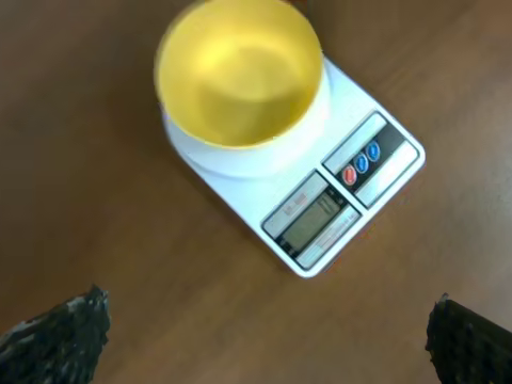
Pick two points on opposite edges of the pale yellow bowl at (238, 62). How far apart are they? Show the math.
Physical span ≈ 11.9 cm
Opposite edges: (155, 74), (320, 74)
Span in the image = 320 − 155 = 165 px
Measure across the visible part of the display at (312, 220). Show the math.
Physical span ≈ 5.2 cm
Opposite edges: (290, 243), (333, 200)
Span in the image = √((333 − 290)² + (243 − 200)²) = 61 px
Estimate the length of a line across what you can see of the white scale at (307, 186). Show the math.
Physical span ≈ 15.2 cm
Opposite edges: (230, 206), (354, 83)
Span in the image = √((354 − 230)² + (206 − 83)²) = 175 px
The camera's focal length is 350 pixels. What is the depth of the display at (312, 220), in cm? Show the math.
Distance = focal length × physical span ÷ span in the image = 350 × 5.2 ÷ 61 = 29.8 cm
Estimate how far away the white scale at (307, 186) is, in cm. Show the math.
Distance = focal length × physical span ÷ span in the image = 350 × 15.2 ÷ 175 = 30.4 cm
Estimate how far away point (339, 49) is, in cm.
33.4
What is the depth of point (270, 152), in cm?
28.5
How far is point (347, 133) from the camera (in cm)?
29.7
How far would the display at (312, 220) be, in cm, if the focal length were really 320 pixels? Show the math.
Distance = focal length × physical span ÷ span in the image = 320 × 5.2 ÷ 61 = 27.3 cm
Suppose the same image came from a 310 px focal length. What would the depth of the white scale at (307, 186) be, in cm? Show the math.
Distance = focal length × physical span ÷ span in the image = 310 × 15.2 ÷ 175 = 26.9 cm
